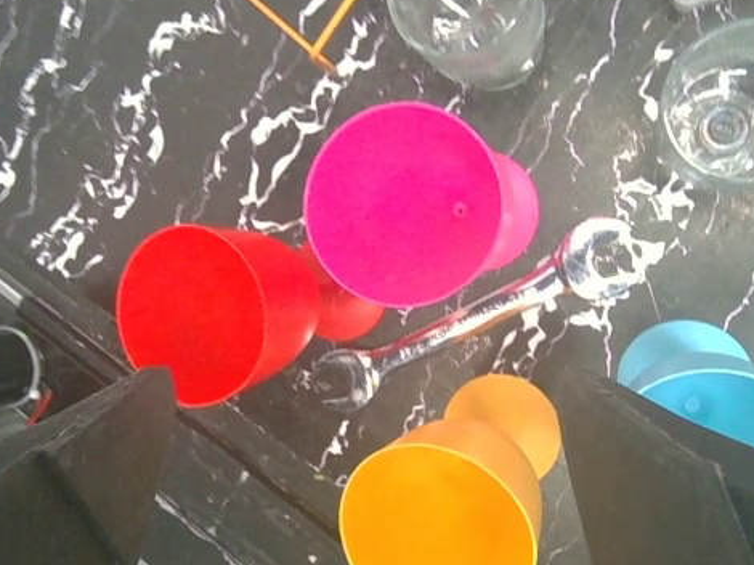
What distance is the wrench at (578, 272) from the robot's fingertips? (Unit: inches) Just the number.
11.6
